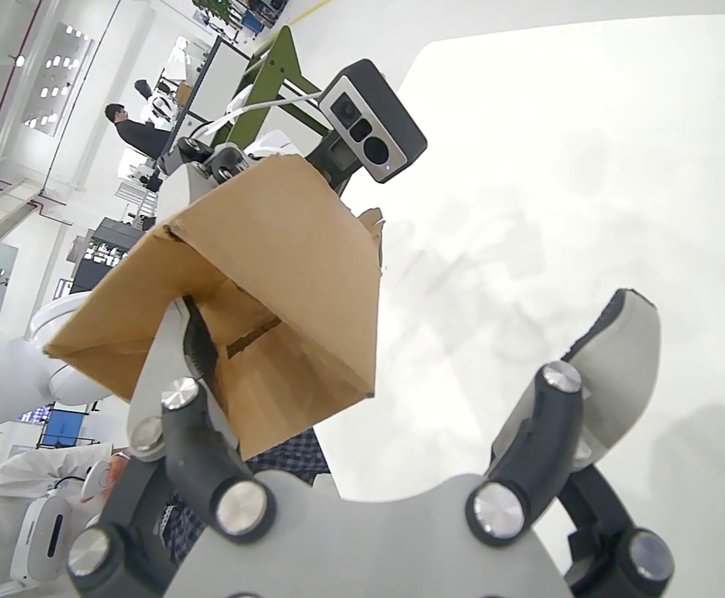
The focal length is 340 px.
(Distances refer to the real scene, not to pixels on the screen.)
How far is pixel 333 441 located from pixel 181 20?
6674 millimetres

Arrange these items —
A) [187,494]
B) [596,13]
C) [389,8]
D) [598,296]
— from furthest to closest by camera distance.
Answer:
[389,8], [596,13], [598,296], [187,494]

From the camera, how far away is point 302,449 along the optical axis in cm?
74.7

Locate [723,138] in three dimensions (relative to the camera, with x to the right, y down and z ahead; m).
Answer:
(0.257, -0.113, 0.199)

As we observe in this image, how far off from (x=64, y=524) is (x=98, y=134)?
5.970m

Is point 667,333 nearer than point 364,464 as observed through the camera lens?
Yes

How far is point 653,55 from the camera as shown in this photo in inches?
9.69

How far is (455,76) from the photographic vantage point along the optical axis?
1.476ft

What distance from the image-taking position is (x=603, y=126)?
10.68 inches

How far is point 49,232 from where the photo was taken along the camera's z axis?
483.0 centimetres

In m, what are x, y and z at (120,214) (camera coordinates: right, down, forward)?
(-3.625, -1.266, 5.090)

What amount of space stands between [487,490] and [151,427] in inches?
2.87

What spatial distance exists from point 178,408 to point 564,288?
11.22 inches

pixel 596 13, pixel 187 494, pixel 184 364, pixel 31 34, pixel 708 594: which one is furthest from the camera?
pixel 31 34

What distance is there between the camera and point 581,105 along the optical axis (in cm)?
29.2

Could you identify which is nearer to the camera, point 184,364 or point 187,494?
point 187,494

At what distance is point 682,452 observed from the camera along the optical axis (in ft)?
0.619

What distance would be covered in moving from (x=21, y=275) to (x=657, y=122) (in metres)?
6.568

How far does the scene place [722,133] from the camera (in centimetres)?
20.0

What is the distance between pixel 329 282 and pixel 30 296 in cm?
640.6

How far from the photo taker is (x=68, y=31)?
14.591 ft

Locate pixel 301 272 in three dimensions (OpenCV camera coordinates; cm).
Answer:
(-2.3, -1.0, 12.4)

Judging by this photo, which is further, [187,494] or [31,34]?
[31,34]
